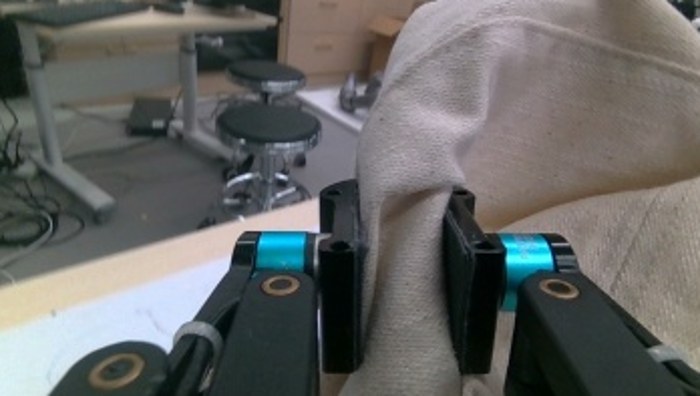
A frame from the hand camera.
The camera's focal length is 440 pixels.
> How far would I have to move to get from the spot at pixel <55, 268> to the cloth bag at <570, 119> in a straight line in centimetres? Answer in JSON.
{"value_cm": 144}
> Of the spot at pixel <176, 121> and the cloth bag at <570, 119>, which is a longer way from the camera? Answer in JSON.
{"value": "spot at pixel <176, 121>"}
> Is the separation between the spot at pixel <55, 268> and the camera under 70 centimetres? Answer in JSON.
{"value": false}
> Distance of the spot at pixel <588, 73> from the lens in centimetres? Answer in JSON.
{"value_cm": 13}
> Report the depth value at the spot at pixel <298, 29>. Use centimetres. Answer in JSON.
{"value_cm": 276}
> Give me the depth of the spot at pixel <7, 218>. Use centimetres. Answer in JSON.
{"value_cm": 138}
> Give me the depth of the spot at pixel <81, 244>. Use centimetres. Answer in JSON.
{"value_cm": 133}
> Report the depth value at the spot at pixel <87, 242>. Use centimetres. Answer in JSON.
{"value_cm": 135}
